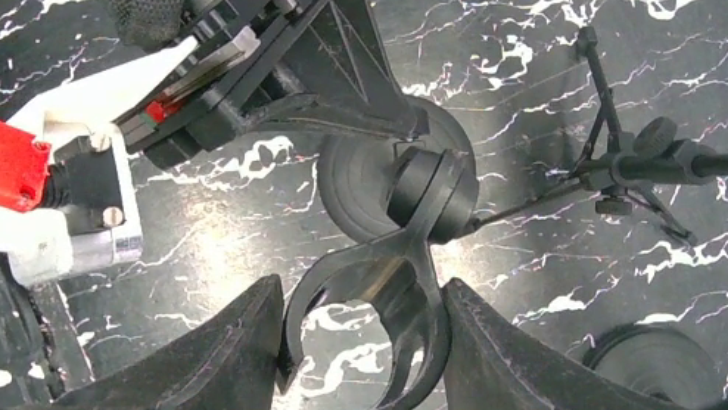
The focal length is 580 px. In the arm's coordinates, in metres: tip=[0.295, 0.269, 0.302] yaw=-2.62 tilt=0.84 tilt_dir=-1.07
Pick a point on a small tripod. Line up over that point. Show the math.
Small tripod: at (671, 164)
Going straight down, the gripper lands at: (360, 290)
Offset right in the picture: about 0.152 m
Offset up in the picture: about 0.042 m
Picture right, in the arm's axes = (cos(yaw), sin(yaw)) = (cos(-2.62), sin(-2.62)) = (-0.867, -0.498)
Picture up, in the arm's axes = (-sin(yaw), cos(yaw)) = (0.498, -0.867)
Move = offset right * picture right + offset up * picture up = 0.152 * (-0.867, -0.498) + 0.042 * (0.498, -0.867) = (-0.111, -0.112) m
Goal = tip + move = (0.295, 0.269) + (-0.111, -0.112) = (0.184, 0.157) m
Length of the move = sqrt((-0.111)^2 + (-0.112)^2) = 0.158 m
Already lined up (within 0.02 m)? 0.158 >= 0.02, so no
